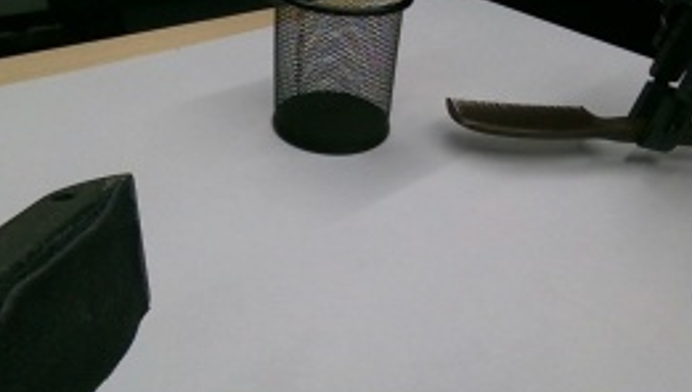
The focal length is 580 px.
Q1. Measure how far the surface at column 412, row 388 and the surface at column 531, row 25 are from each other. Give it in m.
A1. It's about 0.527 metres.

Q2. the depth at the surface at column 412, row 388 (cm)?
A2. Roughly 23.7 centimetres.

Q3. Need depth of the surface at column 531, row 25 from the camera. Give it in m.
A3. Close to 0.646 metres.

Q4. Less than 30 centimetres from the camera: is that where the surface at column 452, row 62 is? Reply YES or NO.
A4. NO.

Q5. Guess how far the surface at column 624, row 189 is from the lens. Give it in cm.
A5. The surface at column 624, row 189 sits about 37.4 centimetres away.

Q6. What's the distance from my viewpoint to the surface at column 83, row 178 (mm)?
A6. The depth is 342 millimetres.

